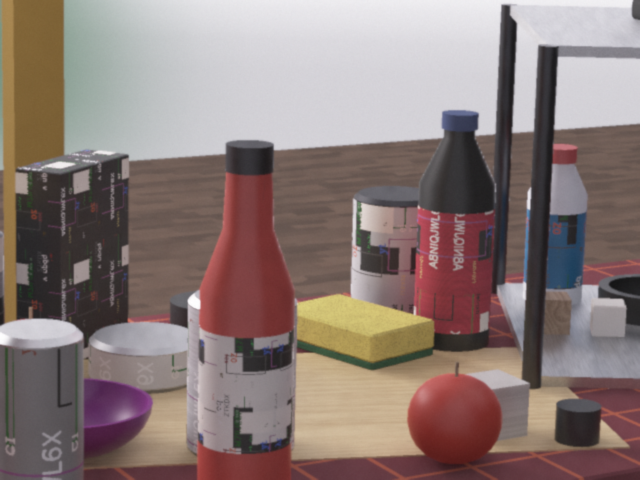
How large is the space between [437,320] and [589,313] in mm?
172

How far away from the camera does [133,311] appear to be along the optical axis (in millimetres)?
4549

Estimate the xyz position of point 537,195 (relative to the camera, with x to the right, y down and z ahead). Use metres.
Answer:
(0.164, -0.034, 1.474)

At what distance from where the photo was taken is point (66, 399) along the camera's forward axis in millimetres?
1132

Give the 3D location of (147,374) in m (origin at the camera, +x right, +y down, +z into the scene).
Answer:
(-0.129, 0.100, 1.462)

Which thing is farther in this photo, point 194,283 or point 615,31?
point 194,283

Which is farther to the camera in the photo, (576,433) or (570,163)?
(570,163)

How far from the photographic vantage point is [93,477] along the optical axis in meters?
1.29

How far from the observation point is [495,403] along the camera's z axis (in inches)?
51.89

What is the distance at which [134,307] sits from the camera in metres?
4.58

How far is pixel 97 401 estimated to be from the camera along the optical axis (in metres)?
1.39

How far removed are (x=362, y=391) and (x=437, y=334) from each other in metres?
0.14

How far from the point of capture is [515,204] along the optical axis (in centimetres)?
588.5

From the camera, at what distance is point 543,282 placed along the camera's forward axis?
4.886ft

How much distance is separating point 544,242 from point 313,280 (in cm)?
341.2

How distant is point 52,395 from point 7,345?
39 millimetres

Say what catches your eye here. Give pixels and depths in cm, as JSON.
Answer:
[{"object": "bottle", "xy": [456, 238], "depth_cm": 158.3}, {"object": "can", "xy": [385, 246], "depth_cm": 166.3}]

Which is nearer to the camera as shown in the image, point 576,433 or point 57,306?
point 576,433
